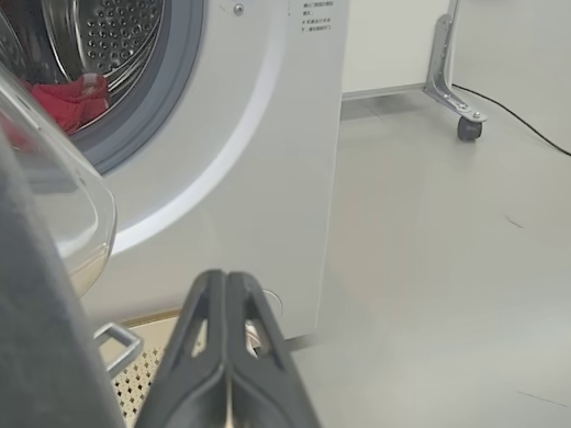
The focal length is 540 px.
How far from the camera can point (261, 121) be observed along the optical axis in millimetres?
477

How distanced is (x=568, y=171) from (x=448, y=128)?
24.8cm

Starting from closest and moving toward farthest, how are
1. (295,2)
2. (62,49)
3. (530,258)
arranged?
(295,2), (62,49), (530,258)

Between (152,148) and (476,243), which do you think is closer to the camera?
(152,148)

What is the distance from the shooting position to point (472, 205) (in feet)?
3.272

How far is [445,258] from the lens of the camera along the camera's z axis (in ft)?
2.862

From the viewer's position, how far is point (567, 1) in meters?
2.178

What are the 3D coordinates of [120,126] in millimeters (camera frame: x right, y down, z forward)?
(-139, -73, 446)

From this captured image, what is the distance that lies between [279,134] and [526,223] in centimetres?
62.3

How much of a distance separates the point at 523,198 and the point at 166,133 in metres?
0.765

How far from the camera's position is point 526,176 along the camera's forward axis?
109.1 centimetres

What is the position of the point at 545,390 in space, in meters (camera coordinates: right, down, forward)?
(0.300, 0.205, 0.680)

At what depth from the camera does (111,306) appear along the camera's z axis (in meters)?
0.536

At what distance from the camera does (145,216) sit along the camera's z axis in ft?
1.648

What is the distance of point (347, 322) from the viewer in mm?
745

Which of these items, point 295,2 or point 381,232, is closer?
point 295,2

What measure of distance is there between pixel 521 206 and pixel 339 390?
0.533 meters

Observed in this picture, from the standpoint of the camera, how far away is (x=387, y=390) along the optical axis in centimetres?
66.2

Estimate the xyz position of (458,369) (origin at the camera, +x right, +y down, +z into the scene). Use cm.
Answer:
(20.7, 18.8, 69.7)

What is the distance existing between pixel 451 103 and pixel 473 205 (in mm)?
315

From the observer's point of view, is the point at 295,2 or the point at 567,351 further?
the point at 567,351

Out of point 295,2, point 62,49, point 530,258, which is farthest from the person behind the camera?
point 530,258
